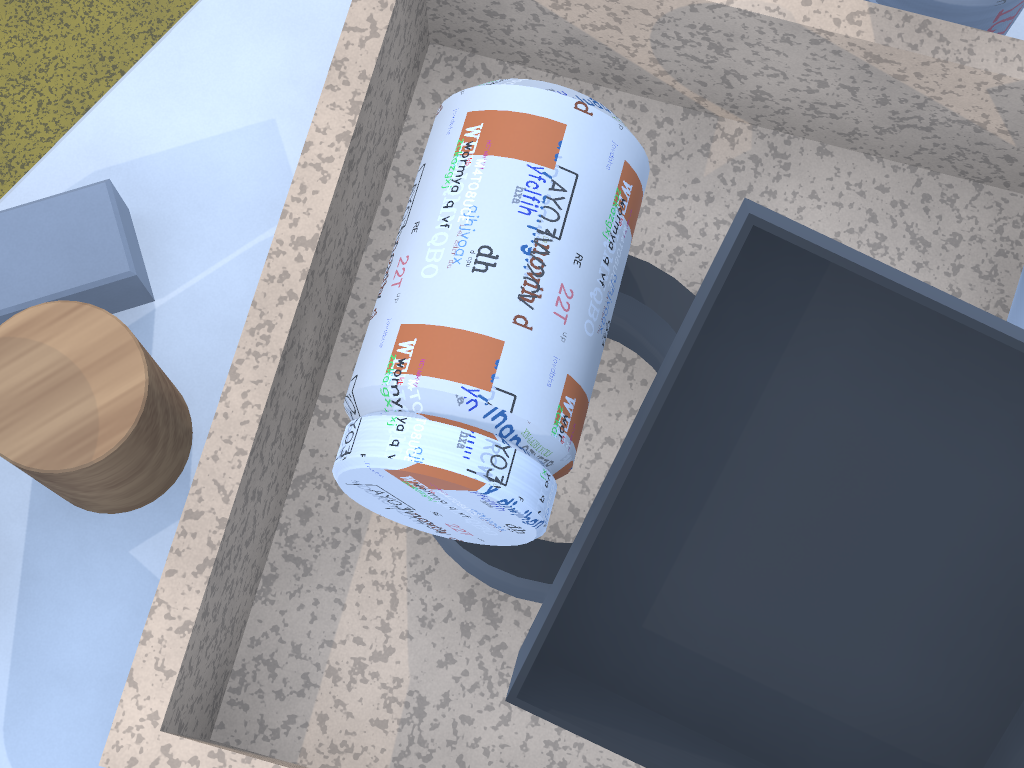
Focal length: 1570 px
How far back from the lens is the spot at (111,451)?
42.6 centimeters
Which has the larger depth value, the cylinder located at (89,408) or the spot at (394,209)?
the spot at (394,209)
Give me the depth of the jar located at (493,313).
38.3 centimeters
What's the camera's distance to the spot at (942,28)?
44.9 centimeters
